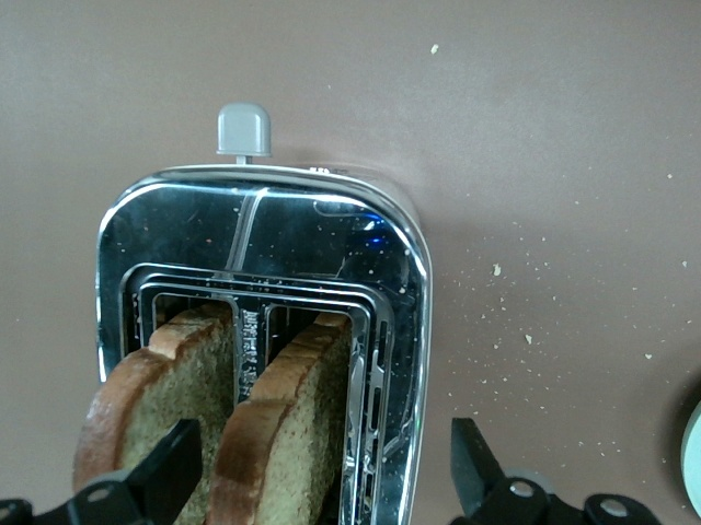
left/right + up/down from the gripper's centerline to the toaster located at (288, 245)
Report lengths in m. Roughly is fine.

left by 0.02 m, up by 0.07 m

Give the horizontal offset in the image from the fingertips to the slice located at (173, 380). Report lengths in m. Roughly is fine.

left by 0.06 m

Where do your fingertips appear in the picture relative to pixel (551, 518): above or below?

above

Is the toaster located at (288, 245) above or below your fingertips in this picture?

above

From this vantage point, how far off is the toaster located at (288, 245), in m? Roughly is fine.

0.17 m

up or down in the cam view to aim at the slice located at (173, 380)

up

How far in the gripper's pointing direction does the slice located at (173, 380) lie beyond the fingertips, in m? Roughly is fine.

0.01 m

